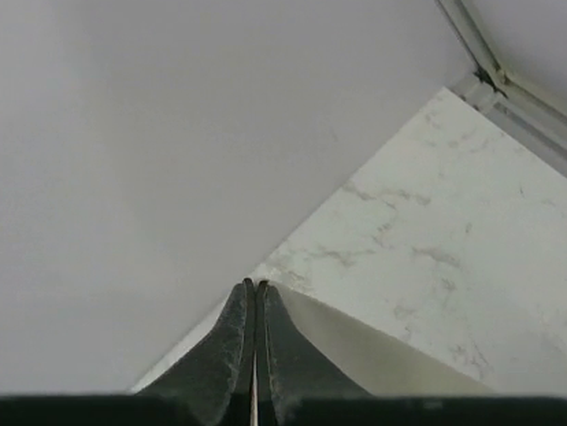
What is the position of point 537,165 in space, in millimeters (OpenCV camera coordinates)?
(294, -55, 630)

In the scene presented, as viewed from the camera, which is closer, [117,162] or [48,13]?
[48,13]

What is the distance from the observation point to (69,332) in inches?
31.01

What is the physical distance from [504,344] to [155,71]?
18.87 inches

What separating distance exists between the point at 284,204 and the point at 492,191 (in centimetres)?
28.8

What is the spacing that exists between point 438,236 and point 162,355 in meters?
0.484

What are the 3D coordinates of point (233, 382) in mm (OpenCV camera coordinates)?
(-8, 26, 80)

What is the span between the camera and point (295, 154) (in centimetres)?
74.2

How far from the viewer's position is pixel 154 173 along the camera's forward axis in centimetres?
67.4

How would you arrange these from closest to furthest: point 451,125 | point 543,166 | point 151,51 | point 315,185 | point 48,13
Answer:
point 48,13 → point 151,51 → point 543,166 → point 451,125 → point 315,185

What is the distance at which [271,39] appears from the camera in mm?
623

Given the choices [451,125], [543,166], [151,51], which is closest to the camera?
[151,51]

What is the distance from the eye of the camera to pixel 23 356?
0.784m

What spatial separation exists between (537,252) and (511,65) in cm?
27.6

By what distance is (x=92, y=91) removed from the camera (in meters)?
0.579

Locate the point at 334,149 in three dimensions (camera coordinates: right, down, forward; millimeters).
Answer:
(72, -89, 764)

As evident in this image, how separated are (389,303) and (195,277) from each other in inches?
11.95

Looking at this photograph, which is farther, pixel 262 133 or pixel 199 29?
pixel 262 133

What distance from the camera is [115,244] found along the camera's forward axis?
2.366ft

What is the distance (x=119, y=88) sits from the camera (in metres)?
0.589

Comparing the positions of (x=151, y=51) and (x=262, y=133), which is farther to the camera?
(x=262, y=133)

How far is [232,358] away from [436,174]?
0.659 m

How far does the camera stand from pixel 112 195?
0.671m
